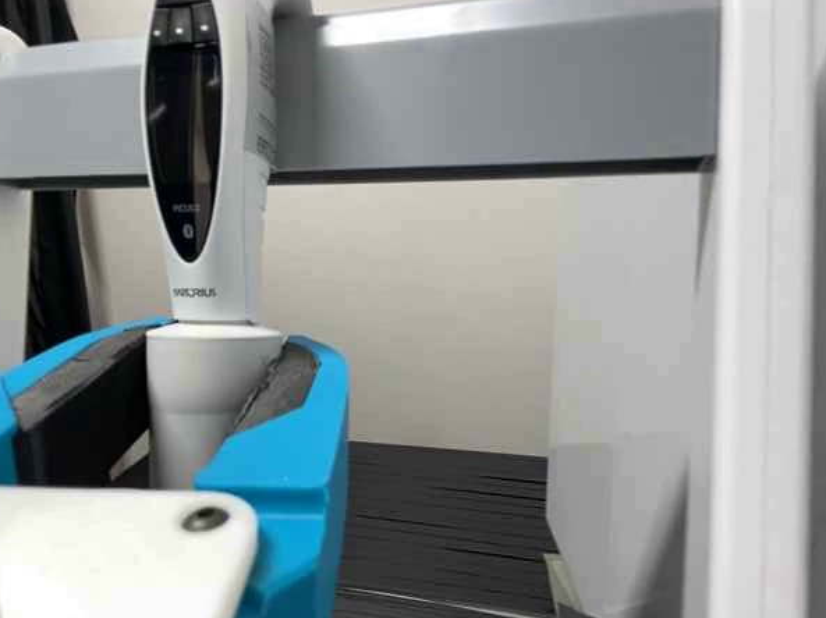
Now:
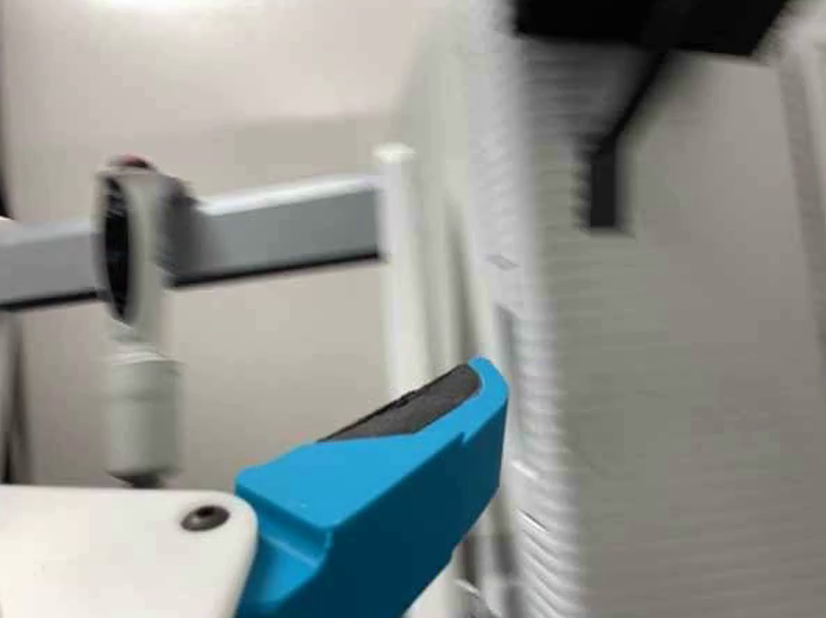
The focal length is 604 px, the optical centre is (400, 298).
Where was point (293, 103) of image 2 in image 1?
out of view
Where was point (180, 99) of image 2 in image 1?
out of view
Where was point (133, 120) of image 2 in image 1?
out of view
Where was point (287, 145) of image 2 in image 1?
out of view
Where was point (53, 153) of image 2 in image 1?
out of view
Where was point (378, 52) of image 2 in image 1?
out of view
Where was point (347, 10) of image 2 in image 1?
out of view
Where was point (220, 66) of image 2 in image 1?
out of view
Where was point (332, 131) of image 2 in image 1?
out of view
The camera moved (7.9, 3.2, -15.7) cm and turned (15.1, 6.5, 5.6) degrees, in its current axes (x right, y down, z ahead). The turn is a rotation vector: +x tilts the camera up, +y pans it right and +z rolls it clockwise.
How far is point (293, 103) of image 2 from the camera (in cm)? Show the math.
In image 1: out of view, so can't triangulate
Estimated depth ≈ 87.7 cm
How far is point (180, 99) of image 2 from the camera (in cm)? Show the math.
In image 1: out of view, so can't triangulate
Estimated depth ≈ 90.9 cm
